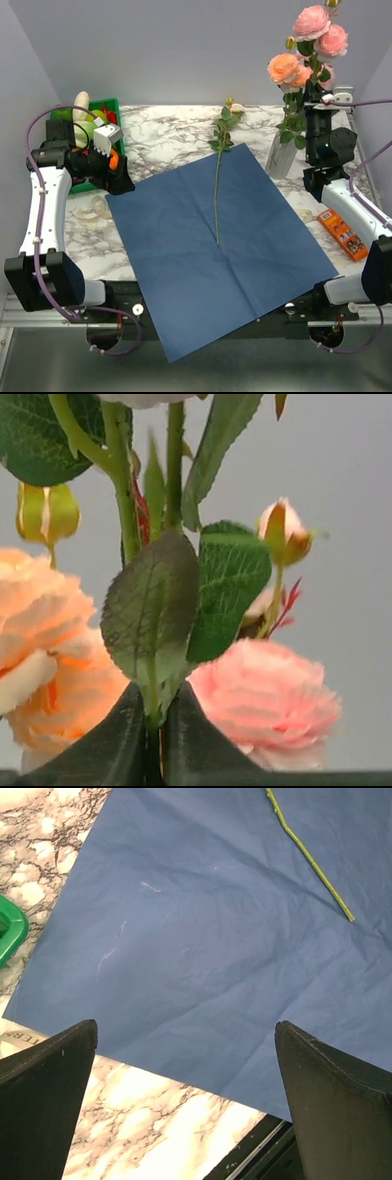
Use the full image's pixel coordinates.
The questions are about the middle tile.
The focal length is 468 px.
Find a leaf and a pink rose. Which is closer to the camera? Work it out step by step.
Leaf: at (150, 611), depth ~ 9.2 cm
Pink rose: at (266, 700), depth ~ 19.2 cm
Compare the depths: 9.2 < 19.2
Answer: leaf
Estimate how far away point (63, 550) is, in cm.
46.4
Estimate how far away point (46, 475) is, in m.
0.125
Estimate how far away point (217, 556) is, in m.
0.091
